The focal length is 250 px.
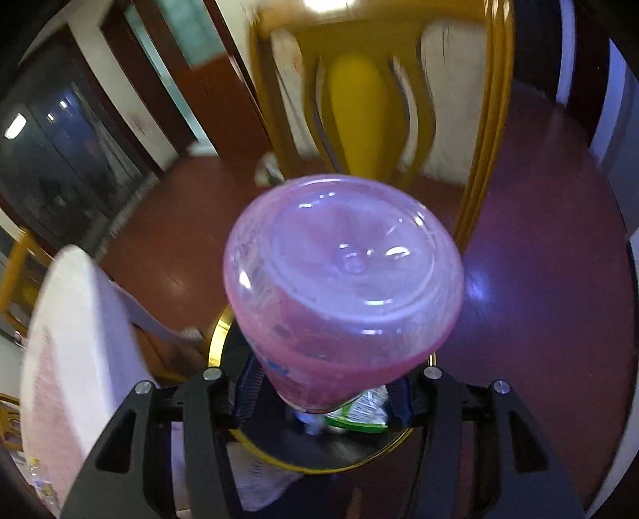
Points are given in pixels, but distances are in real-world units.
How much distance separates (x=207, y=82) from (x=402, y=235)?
1906 millimetres

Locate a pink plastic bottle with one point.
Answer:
(344, 280)

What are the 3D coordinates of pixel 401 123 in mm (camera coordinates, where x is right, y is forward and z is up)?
(104, 277, 186)

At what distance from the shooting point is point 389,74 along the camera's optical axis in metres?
0.227

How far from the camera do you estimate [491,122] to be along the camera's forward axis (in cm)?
17.6

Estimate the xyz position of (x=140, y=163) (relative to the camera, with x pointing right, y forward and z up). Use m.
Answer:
(-2.067, 2.029, 1.130)

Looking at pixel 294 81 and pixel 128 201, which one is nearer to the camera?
pixel 294 81

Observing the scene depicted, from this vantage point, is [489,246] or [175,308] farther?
[175,308]

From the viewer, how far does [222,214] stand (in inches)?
58.10

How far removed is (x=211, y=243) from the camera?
4.475 ft

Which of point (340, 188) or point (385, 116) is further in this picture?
point (385, 116)

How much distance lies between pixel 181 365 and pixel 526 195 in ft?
6.638

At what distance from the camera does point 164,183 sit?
2062mm

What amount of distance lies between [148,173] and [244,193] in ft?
5.708

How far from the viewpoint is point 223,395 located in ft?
0.237

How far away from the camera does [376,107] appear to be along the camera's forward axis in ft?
0.906

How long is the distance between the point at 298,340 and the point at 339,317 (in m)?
0.012

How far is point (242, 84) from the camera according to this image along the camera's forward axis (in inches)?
46.10
